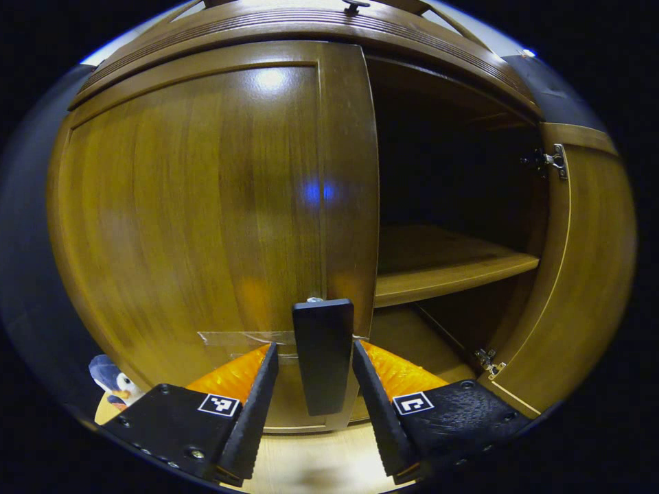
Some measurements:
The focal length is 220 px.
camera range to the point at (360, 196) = 118 millimetres.
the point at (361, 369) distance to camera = 106 millimetres.
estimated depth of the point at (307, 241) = 123 millimetres.
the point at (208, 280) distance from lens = 119 millimetres.
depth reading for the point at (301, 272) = 128 millimetres.
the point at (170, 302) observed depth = 116 millimetres.
